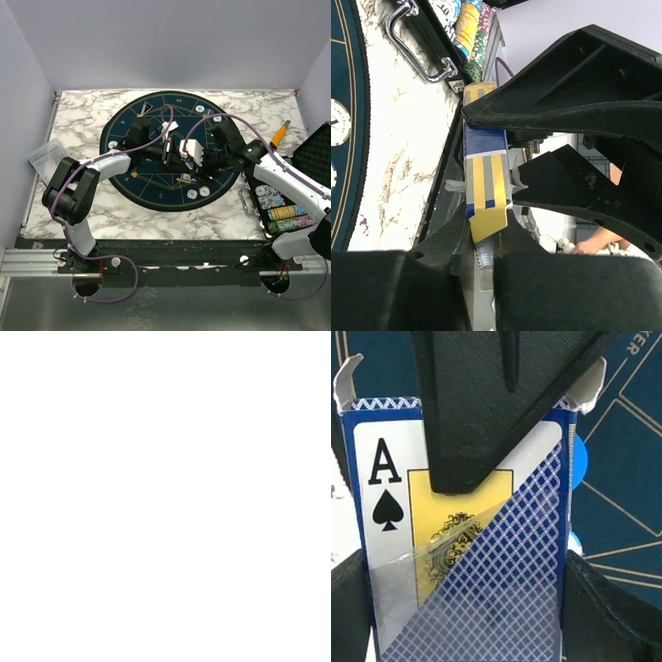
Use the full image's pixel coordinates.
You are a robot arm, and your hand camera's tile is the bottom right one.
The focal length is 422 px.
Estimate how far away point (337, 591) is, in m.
0.098
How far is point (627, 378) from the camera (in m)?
0.289
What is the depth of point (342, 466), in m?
0.279
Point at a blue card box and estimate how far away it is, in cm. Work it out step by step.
Pixel: (464, 567)
Edges: (357, 513), (569, 513)
Span in pixels = 569 - 357 = 212 px
Real span ~ 6.3 cm
Distance = focal length * real span / span in pixels = 422 * 6.3 / 212 = 12.5 cm
